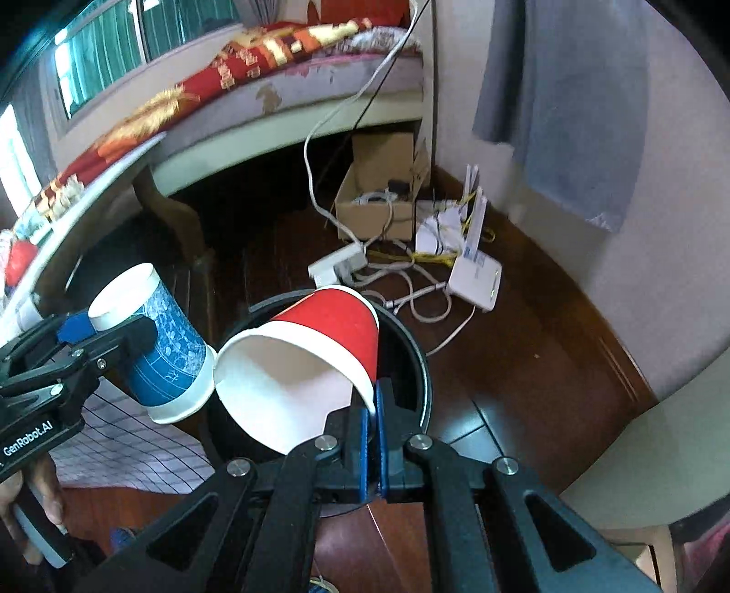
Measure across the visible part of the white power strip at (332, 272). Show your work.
Real size ≈ 12.9 cm
Opposite edges: (314, 282), (365, 256)
Apparent size = √((365 − 314)² + (282 − 256)²) = 57 px
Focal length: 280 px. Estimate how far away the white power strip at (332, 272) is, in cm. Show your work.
Distance from the camera = focal length × real size / apparent size = 280 × 12.9 / 57 = 63.4 cm
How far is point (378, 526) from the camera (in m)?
0.357
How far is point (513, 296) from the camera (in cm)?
57.7
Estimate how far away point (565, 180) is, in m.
0.261
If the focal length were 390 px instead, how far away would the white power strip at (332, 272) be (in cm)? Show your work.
Distance from the camera = focal length × real size / apparent size = 390 × 12.9 / 57 = 88.3 cm
